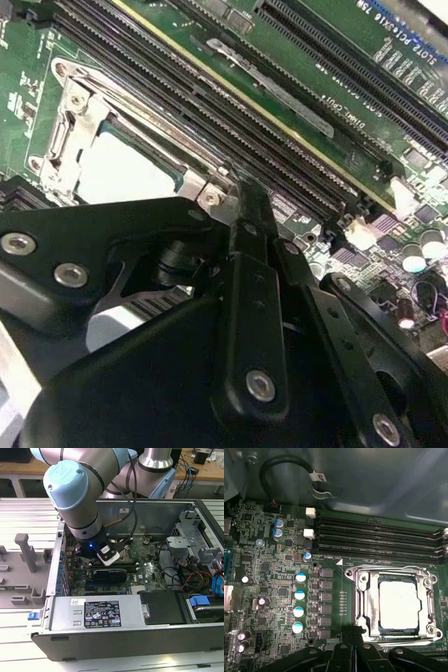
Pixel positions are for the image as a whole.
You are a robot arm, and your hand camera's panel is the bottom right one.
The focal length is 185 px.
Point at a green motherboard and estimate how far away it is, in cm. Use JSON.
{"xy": [275, 573], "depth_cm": 16.2}
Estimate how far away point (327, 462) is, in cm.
13.3
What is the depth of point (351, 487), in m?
0.160
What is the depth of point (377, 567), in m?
0.183
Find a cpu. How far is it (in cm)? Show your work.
Position in the image: (398, 604)
Opposite edges: (399, 581), (399, 629)
Size in pixels = 629 - 581 = 48 px
Physical size ~ 4.4 cm
Distance from the camera = focal length * physical size / size in pixels = 185 * 4.4 / 48 = 17.0 cm
